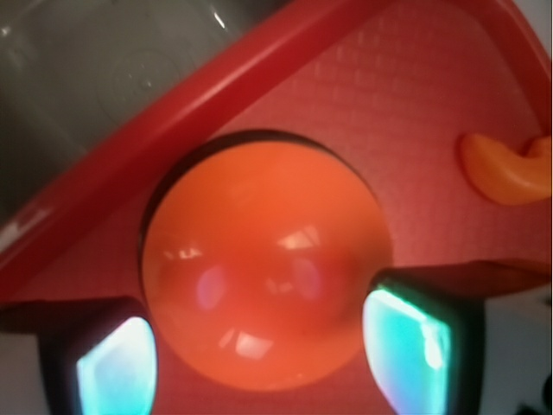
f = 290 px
How far from the camera would you say the surface at (61, 60) is in inches? Round it.
Answer: 6
I want to know how far the surface at (82, 233) is from the camera. Give it in inches. Round it.
Answer: 4
Estimate the true distance between the surface at (424, 181) and the surface at (251, 373). Give it in inches. Round it.
Answer: 4
How far is the surface at (82, 233) from the surface at (13, 147) in inches? Round it.
Answer: 4
Checking: how far is the surface at (13, 147) from my camera right now in inches? Round it.
Answer: 6
Between the surface at (362, 392) and the surface at (251, 373), which is at greater depth?
Answer: surface at (362, 392)
